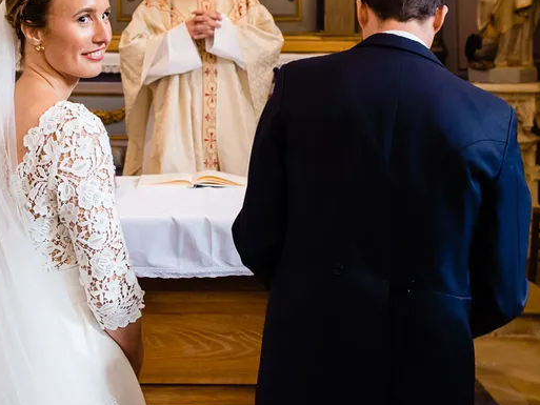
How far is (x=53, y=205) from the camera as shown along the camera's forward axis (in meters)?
2.15

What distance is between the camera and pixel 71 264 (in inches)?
87.9

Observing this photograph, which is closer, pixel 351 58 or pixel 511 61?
pixel 351 58

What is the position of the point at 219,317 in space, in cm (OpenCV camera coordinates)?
(-15, 34, 318)

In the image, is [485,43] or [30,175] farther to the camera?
[485,43]

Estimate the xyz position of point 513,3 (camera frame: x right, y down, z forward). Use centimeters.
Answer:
(169, -139, 726)

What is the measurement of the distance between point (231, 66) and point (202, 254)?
1922 millimetres

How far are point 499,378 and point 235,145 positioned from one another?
5.17 ft

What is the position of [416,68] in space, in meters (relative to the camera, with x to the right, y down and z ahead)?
(0.30, -0.27, 2.15)

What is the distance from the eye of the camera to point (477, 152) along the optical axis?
6.92 ft

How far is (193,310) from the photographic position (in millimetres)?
3161

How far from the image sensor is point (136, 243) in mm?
3032

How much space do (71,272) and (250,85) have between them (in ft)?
8.76

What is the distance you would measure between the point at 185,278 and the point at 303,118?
106cm

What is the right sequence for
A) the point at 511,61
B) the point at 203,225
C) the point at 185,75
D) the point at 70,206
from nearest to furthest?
1. the point at 70,206
2. the point at 203,225
3. the point at 185,75
4. the point at 511,61

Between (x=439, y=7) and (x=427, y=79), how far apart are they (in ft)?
0.59

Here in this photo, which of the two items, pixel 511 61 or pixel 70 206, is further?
pixel 511 61

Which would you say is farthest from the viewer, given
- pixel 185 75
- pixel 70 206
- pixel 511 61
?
pixel 511 61

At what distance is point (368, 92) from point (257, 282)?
3.90ft

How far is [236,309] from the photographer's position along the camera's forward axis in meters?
3.19

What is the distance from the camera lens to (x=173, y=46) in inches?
183

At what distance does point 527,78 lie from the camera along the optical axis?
24.3 feet

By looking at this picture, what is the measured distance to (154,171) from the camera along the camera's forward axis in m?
4.84
